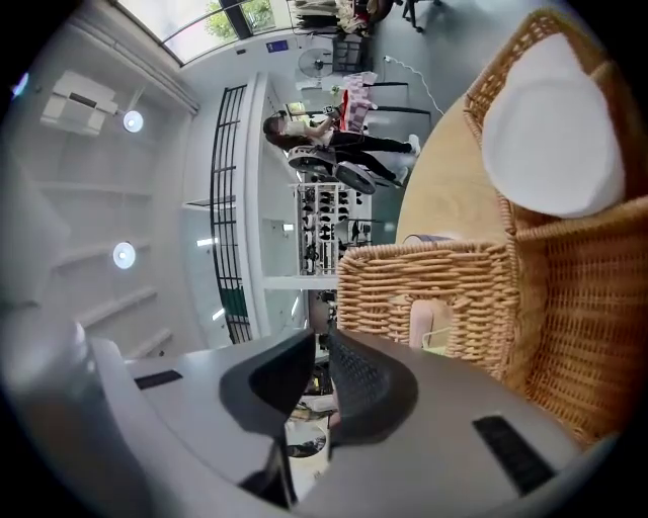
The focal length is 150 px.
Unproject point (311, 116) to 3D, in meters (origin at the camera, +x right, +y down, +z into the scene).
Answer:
(-0.495, -5.008, 4.364)

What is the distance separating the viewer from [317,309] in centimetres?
830.3

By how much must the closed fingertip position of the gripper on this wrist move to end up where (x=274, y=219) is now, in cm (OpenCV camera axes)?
(-146.5, -114.3, 419.5)

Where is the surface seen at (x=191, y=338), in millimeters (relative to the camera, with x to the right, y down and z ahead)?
(-4425, 2739, 3762)

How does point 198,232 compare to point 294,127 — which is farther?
point 198,232

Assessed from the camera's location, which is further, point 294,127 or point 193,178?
point 193,178

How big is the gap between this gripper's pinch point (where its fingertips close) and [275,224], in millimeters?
4783

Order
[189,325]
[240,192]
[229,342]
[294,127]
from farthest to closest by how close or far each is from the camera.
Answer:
[229,342] → [189,325] → [240,192] → [294,127]

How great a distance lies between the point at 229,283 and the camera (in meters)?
3.57

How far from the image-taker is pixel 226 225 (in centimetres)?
330.6

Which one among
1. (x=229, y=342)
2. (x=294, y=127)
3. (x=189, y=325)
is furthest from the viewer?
(x=229, y=342)

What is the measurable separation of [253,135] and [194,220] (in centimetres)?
376.6

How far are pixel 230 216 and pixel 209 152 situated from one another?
1.95m

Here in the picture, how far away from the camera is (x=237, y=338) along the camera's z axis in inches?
151.24

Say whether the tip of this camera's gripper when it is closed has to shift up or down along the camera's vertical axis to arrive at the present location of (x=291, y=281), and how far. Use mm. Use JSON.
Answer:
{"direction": "down", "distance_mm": 503}

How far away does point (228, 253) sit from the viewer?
3.46 meters

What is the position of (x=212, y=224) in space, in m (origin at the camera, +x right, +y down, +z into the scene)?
(-2.761, -0.785, 3.210)

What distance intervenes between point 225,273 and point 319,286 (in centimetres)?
249.0

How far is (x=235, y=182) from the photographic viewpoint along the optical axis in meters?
3.11

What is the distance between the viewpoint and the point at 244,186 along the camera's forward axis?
2872mm

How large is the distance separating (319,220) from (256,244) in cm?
146.6

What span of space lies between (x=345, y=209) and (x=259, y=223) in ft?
6.50

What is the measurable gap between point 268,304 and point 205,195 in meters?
3.28

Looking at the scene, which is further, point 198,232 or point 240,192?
point 198,232

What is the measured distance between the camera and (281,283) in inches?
128.46

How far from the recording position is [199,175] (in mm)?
3116
